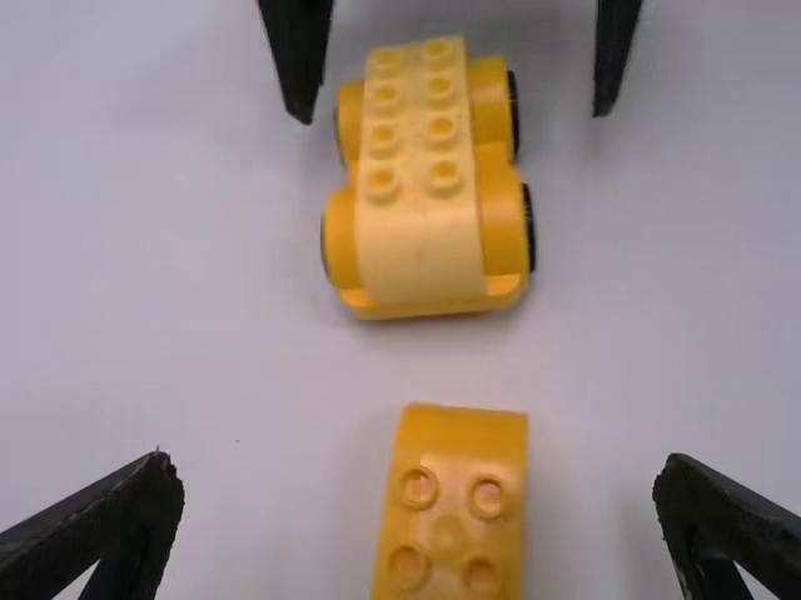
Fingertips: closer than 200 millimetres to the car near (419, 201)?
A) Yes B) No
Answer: A
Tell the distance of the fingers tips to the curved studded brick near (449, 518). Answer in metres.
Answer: 0.018 metres
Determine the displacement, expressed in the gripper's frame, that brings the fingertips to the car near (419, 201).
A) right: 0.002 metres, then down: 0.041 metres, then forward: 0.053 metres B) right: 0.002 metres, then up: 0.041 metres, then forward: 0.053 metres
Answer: B
